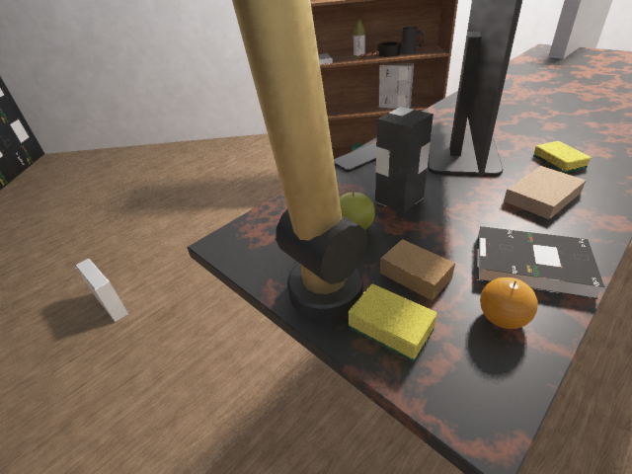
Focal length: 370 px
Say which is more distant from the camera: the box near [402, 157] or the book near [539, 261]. the box
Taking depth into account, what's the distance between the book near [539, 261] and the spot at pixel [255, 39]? approximately 21.3 in
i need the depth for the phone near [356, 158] approximately 38.6 in
